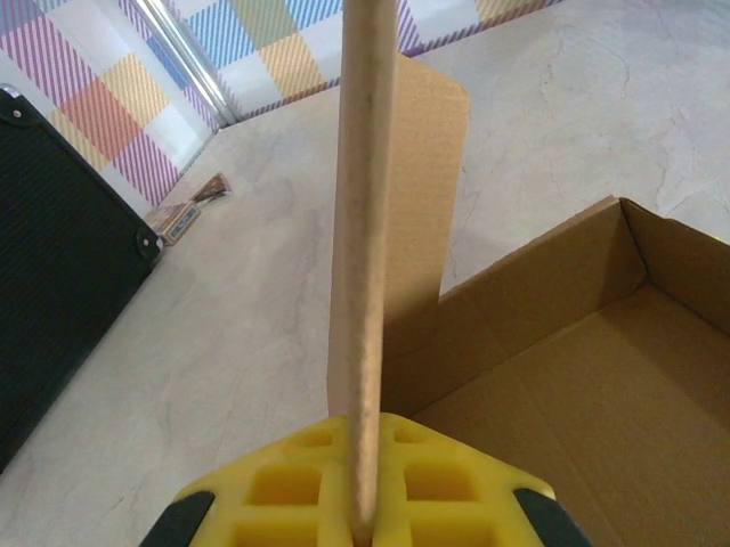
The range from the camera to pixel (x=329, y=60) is 29in.
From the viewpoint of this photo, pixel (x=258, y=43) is 29in away.
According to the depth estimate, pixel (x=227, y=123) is 33in from the camera.
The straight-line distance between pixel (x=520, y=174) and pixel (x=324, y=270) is 7in.
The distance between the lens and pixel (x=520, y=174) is 13in.
